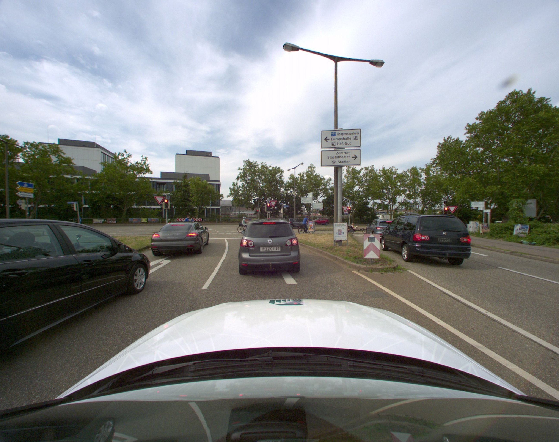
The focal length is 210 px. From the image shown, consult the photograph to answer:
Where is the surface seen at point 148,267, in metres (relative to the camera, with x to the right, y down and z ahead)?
(-3.15, 1.10, 4.88)

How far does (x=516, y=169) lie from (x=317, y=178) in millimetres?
30313

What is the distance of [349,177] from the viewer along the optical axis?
2078 inches

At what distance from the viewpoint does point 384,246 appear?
1016 centimetres

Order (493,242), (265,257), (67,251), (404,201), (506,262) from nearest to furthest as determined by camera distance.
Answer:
(67,251)
(265,257)
(506,262)
(493,242)
(404,201)

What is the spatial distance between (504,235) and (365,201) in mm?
37912

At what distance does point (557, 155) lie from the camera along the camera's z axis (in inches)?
1111

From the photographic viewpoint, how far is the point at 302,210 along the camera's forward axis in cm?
4782

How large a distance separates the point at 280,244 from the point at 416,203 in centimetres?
6792

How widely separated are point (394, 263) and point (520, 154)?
1843 inches

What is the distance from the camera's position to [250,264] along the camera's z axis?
5.43 m

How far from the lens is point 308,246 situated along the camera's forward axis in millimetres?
10754

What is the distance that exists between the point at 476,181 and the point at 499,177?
3444mm

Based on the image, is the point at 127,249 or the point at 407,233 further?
the point at 407,233

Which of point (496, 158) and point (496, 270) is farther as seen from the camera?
point (496, 158)

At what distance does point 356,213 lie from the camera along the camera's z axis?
174 feet

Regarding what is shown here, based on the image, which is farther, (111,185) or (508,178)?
(111,185)

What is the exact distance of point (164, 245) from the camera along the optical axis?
792 cm

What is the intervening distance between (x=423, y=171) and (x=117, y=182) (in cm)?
7175

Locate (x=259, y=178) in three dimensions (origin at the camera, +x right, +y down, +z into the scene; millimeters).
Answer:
(-5075, -8449, 43753)

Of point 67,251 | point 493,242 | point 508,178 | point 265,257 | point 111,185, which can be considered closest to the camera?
point 67,251

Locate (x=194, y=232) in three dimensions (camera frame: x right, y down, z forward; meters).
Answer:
(-3.76, 0.53, 8.82)

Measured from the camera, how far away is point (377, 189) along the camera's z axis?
47.6 metres
